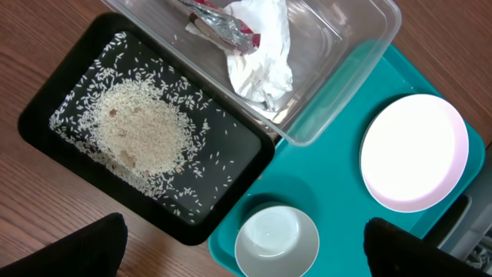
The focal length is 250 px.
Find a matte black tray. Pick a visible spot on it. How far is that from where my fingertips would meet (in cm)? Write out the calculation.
Where the fingertips would meet: at (244, 227), depth ≈ 9.5 cm
Matte black tray: at (234, 143), depth ≈ 36.3 cm
Forward = object depth - fingertip depth = 36.3 - 9.5 = 26.8 cm
Right of the fingertips ≈ -1.7 cm
Down from the fingertips ≈ -2.8 cm
Straight-line distance = √(forward² + right² + down²) = √(26.8² + (-1.7)² + (-2.8)²) = 27.0 cm
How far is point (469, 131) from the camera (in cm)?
40.2
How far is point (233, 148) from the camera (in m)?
0.364
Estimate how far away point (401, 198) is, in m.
0.405
